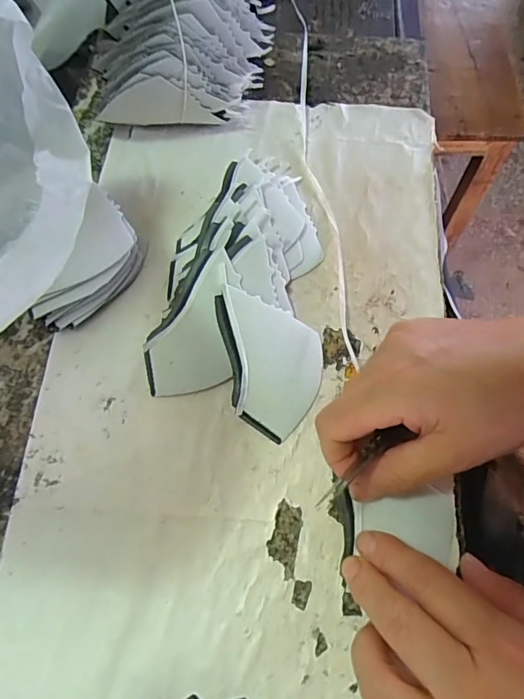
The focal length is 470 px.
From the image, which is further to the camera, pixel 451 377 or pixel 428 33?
pixel 428 33

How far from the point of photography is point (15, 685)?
232mm

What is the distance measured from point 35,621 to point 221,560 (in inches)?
3.89

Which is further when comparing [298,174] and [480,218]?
[480,218]

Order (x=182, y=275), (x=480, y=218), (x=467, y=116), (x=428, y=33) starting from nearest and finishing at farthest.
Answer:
(x=182, y=275)
(x=467, y=116)
(x=428, y=33)
(x=480, y=218)

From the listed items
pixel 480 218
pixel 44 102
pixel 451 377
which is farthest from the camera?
pixel 480 218

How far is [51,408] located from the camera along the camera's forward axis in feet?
0.948

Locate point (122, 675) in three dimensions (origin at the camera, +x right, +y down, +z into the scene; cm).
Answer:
(-6.9, 16.2, 23.5)

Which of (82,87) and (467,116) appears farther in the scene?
(467,116)

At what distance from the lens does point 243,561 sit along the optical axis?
25.5 cm

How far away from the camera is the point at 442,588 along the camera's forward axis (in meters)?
0.209

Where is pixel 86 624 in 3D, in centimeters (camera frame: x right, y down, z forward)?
(-9.0, 14.2, 24.3)

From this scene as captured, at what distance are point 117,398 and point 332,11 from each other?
42.2cm

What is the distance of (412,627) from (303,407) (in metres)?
0.127

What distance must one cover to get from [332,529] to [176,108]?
314 millimetres

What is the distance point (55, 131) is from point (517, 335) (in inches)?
10.70

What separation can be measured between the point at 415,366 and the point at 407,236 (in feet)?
0.507

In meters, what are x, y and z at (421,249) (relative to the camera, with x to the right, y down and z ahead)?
(0.113, -0.071, 0.335)

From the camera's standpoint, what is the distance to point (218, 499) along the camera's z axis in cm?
26.8

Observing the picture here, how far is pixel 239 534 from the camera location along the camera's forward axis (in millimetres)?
261

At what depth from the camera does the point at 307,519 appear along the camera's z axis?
26.4cm

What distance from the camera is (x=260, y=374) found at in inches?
11.35

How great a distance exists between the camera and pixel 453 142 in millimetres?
728
